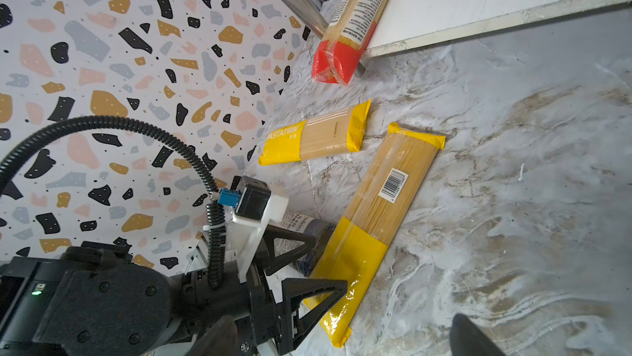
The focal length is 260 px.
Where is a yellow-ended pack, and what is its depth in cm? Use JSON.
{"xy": [357, 246], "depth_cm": 32.2}
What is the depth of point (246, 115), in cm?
73.9
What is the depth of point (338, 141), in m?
0.432
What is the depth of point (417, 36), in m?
0.331
